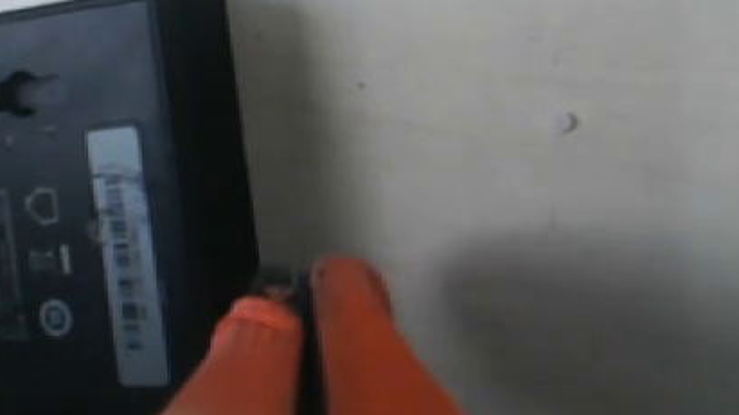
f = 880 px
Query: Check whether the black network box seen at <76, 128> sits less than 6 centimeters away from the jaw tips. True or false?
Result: true
